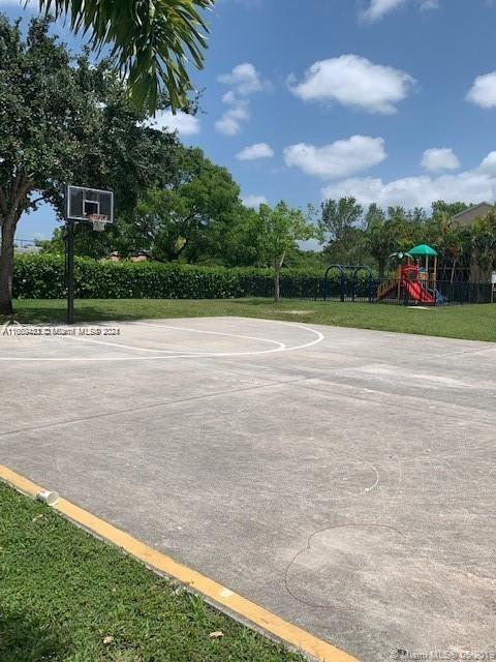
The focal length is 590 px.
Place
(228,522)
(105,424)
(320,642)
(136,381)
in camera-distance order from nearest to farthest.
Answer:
(320,642)
(228,522)
(105,424)
(136,381)

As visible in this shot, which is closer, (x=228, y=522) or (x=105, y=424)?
(x=228, y=522)

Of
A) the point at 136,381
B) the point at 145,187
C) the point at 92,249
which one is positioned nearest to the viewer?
the point at 136,381

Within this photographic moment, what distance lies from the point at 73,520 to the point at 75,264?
25.1 m

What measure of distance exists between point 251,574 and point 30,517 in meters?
1.51

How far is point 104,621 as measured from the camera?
266 centimetres

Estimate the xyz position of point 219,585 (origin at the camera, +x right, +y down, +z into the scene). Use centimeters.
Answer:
(-15, 132, 304)

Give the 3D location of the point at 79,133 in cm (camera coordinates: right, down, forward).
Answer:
(-472, -550, 1641)

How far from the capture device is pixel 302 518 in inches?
154

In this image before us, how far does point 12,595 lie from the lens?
284 cm

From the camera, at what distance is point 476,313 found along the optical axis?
2597 centimetres

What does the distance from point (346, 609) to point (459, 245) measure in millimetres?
39712

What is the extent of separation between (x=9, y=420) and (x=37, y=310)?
15.0 metres

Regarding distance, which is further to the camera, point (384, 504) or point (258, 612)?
point (384, 504)

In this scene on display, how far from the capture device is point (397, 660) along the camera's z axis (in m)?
2.49

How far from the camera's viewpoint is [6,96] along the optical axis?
48.2ft

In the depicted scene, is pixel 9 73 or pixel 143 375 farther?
pixel 9 73

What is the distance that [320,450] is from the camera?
17.8ft

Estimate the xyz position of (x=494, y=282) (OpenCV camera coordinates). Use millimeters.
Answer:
(15322, -2987, 36531)

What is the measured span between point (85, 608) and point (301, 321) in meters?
19.3

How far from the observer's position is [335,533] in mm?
3721

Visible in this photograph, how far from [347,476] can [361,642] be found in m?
2.16

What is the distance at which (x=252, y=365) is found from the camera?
34.1 ft
